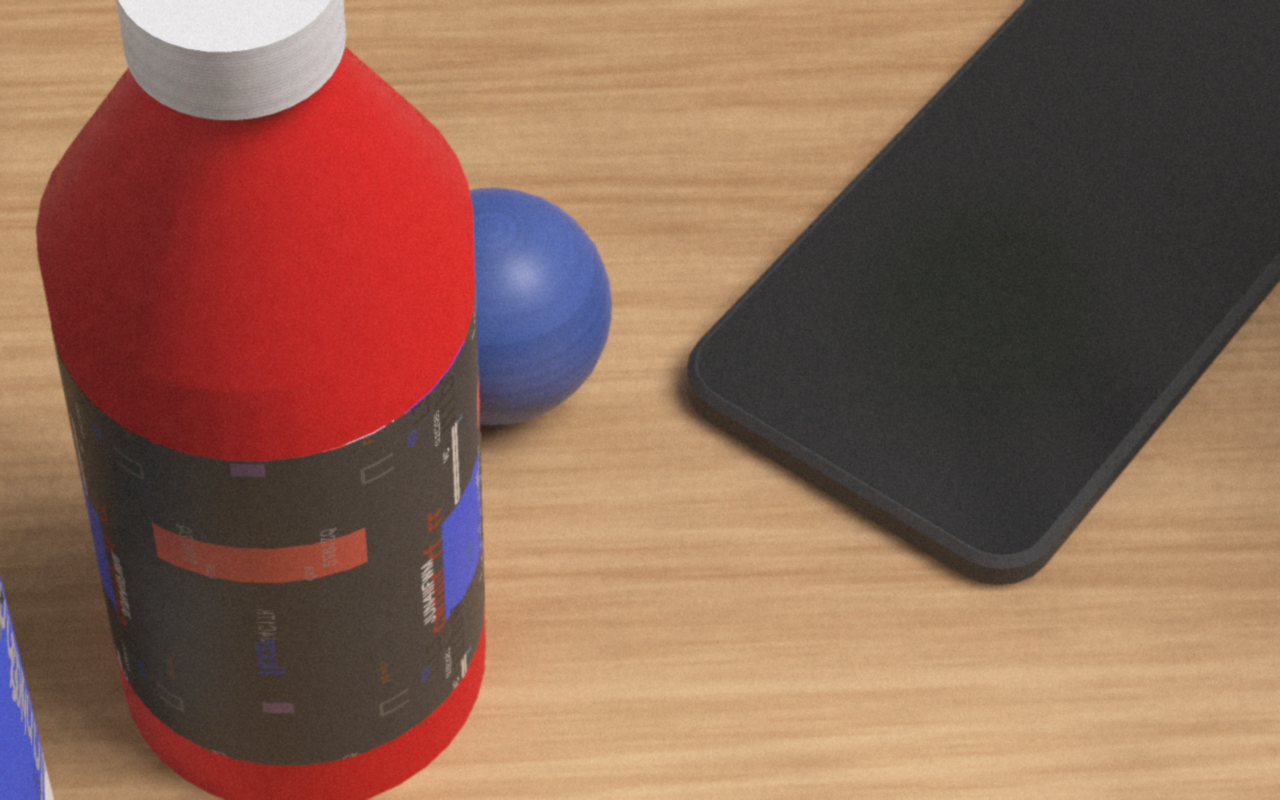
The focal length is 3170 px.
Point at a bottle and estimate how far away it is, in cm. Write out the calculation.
Pixel: (273, 400)
Opposite edges: (66, 405), (478, 392)
Span in the image = sqrt((478 - 66)**2 + (405 - 392)**2) = 412 px
Real span ~ 6.2 cm
Depth = focal length * real span / span in the image = 3170 * 6.2 / 412 = 47.7 cm
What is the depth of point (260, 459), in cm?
45.4
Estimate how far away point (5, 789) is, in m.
0.46
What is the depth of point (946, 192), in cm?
60.9
